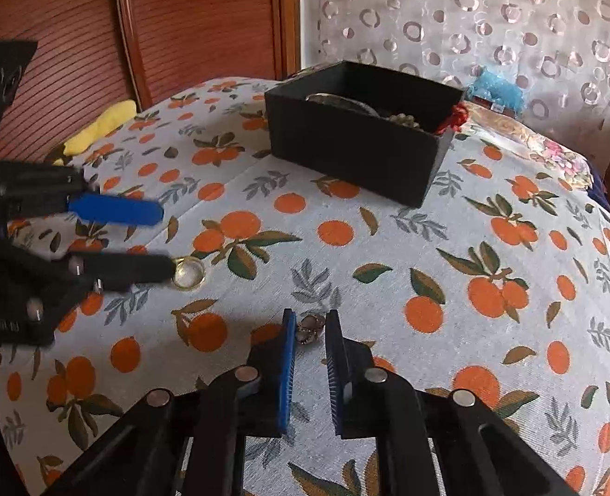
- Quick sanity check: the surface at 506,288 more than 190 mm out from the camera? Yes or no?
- No.
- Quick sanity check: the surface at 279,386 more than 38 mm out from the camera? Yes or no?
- Yes.
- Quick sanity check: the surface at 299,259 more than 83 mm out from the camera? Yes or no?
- Yes.
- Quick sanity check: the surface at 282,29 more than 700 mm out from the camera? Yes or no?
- Yes.
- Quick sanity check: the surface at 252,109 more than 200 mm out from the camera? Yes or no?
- Yes.
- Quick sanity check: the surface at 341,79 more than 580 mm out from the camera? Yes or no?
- No.
